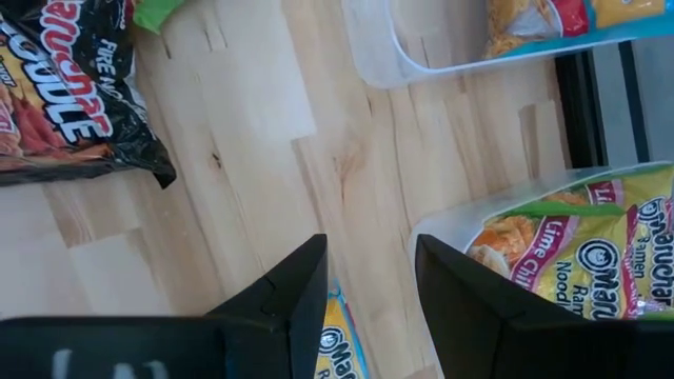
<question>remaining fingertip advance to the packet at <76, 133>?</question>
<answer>About 2.9 inches along the axis.</answer>
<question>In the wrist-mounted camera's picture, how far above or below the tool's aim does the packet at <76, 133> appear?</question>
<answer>0.9 inches up relative to the gripper axis.</answer>
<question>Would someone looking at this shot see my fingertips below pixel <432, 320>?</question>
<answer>No.</answer>
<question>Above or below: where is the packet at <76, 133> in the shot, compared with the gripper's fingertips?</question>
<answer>The packet at <76, 133> appears above the gripper's fingertips in the shot.</answer>
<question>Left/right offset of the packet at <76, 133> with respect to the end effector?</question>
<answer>Close to 5.8 inches to the left.</answer>
